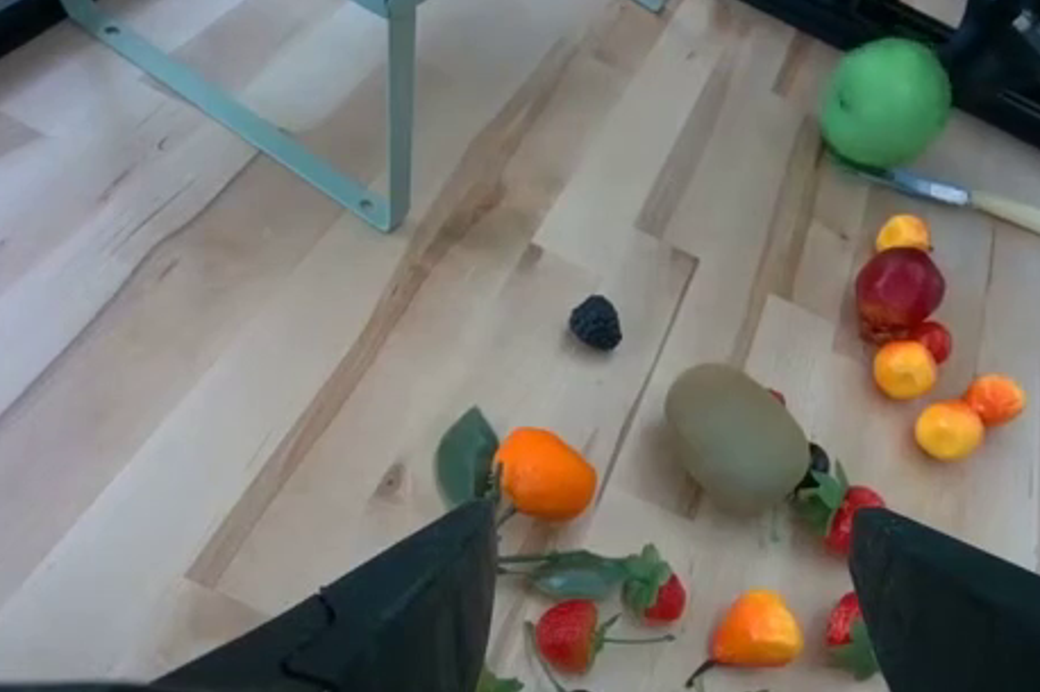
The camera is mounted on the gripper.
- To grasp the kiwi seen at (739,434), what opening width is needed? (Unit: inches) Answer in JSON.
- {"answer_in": 2.9}
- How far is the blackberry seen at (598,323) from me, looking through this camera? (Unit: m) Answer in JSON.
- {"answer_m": 0.357}
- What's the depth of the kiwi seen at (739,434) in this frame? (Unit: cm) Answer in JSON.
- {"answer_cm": 31.9}
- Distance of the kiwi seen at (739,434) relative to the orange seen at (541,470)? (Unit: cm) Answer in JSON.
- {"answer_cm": 9.0}
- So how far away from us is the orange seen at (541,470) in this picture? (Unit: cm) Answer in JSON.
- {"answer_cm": 28.6}
